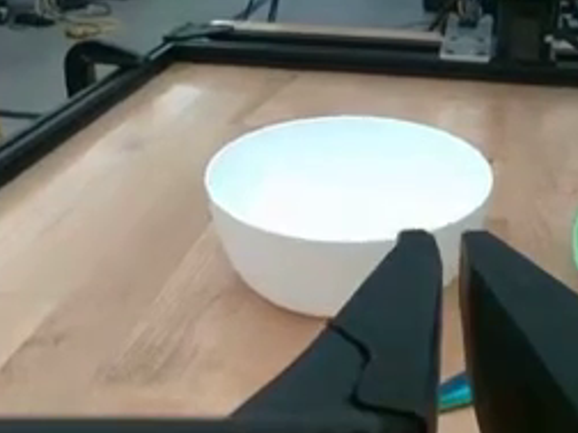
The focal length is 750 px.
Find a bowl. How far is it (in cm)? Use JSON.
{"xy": [347, 200], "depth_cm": 47.5}
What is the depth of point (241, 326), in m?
0.380
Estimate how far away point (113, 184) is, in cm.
53.0
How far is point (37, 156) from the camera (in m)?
0.565
